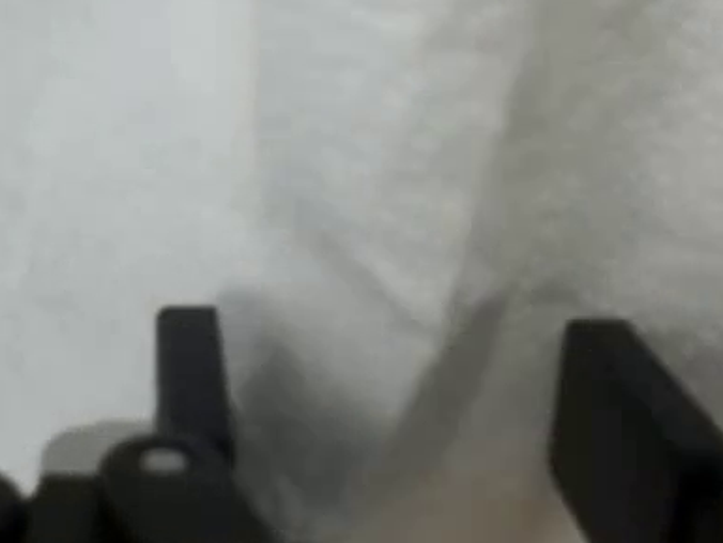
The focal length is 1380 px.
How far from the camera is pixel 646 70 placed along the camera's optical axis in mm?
190

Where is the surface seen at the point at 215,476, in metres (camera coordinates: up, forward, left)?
(-0.019, 0.124, 0.013)

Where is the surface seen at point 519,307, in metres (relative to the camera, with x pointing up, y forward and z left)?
(-0.005, 0.208, -0.022)

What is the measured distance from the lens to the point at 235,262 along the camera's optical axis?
0.21 metres

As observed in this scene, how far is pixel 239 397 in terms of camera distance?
22.0 centimetres

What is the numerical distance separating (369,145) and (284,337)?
35 mm

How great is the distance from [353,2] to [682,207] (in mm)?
54

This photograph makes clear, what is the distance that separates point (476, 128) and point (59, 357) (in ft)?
0.25

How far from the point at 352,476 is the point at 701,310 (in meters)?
0.06

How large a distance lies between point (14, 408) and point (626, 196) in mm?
102

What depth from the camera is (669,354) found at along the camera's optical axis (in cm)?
21.0

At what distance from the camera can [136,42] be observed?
0.19 metres

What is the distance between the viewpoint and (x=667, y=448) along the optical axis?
14.5cm

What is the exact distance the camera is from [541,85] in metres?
0.19

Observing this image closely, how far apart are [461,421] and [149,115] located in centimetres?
6.7

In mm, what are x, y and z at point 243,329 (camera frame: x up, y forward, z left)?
(-9, 214, 19)

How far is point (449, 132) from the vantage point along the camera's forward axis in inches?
7.72

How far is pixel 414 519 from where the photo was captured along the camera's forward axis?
226mm
